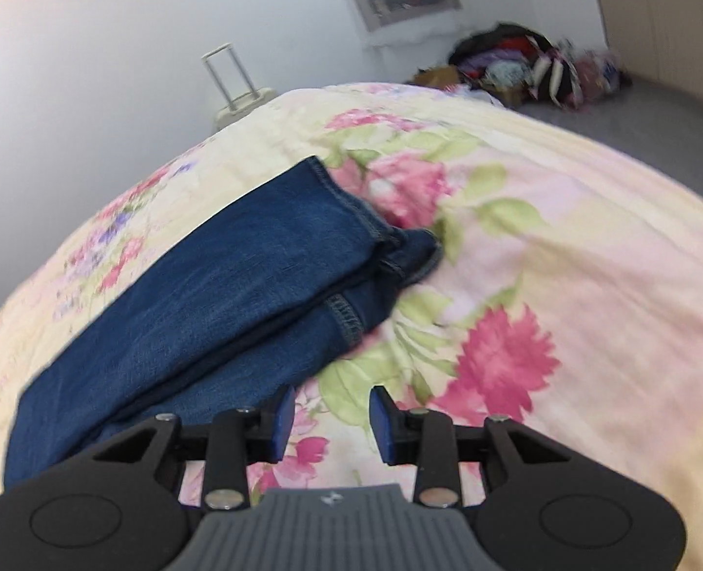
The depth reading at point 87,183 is 1647 millimeters.
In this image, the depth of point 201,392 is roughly 222 millimeters.
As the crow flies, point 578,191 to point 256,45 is 2095 millimeters.
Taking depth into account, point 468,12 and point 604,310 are 2878 millimeters apart.
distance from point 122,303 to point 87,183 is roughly 1926 millimeters
